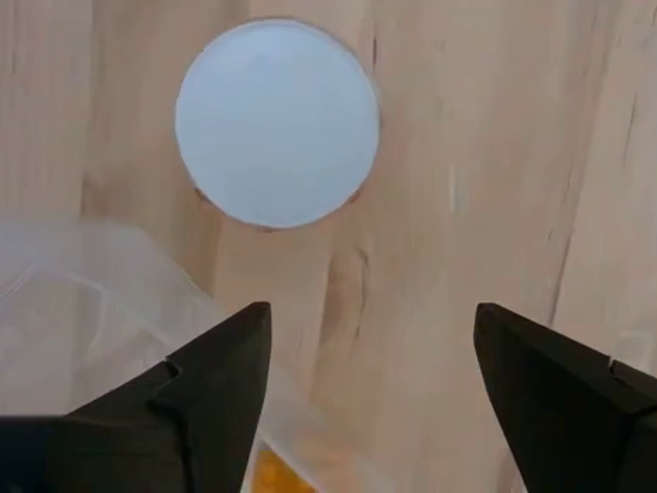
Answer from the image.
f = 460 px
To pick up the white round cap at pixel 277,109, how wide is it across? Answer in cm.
4.4cm
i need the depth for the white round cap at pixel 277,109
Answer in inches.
3.9in
